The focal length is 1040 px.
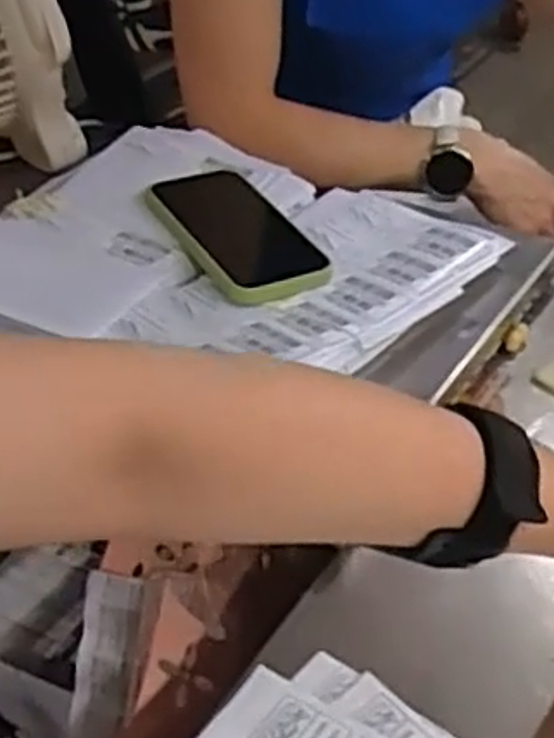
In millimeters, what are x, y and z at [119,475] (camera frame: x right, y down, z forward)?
(-50, 34, 336)

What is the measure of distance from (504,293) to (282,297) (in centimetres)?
16.3

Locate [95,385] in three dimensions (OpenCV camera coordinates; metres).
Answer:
(-0.057, 0.005, 0.330)

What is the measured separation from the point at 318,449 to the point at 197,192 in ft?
1.317

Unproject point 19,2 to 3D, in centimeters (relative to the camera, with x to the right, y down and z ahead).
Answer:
(-19.4, -27.7, 78.3)

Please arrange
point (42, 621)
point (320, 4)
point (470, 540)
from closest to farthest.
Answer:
point (470, 540), point (320, 4), point (42, 621)

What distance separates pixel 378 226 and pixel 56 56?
0.285 meters

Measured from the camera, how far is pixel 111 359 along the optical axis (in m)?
0.338

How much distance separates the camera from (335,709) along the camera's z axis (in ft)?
1.561

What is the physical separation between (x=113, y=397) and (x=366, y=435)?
97 millimetres

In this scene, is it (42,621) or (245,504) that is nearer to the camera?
(245,504)

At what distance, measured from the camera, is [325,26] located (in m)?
0.827

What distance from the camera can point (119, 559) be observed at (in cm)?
75.9

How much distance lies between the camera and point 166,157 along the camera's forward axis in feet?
2.526

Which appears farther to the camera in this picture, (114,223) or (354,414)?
(114,223)

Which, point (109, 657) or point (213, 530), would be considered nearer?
point (213, 530)

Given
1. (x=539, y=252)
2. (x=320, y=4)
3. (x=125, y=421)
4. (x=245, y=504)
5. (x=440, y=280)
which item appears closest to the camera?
(x=125, y=421)

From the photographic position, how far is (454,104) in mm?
1139

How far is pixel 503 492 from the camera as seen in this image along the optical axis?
15.10 inches

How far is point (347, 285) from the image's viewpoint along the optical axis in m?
0.655

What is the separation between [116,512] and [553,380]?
1.290 feet

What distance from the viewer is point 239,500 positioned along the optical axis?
360 mm

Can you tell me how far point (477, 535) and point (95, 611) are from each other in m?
0.400
